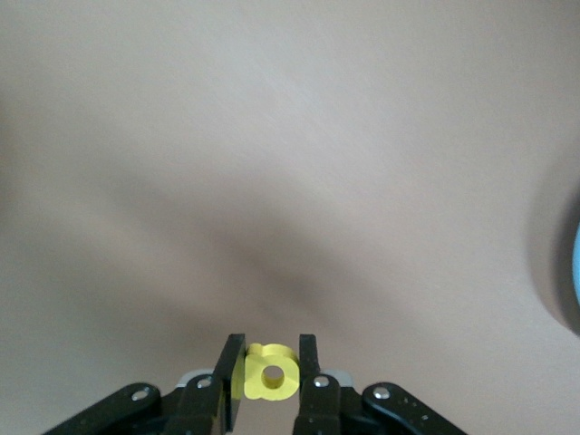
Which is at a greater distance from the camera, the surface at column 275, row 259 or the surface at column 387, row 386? the surface at column 275, row 259
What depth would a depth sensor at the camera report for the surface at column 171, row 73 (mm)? 236mm
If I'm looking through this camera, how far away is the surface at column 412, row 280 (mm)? 267mm
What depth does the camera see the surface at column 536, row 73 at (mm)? 243mm
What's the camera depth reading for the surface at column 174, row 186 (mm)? 249mm
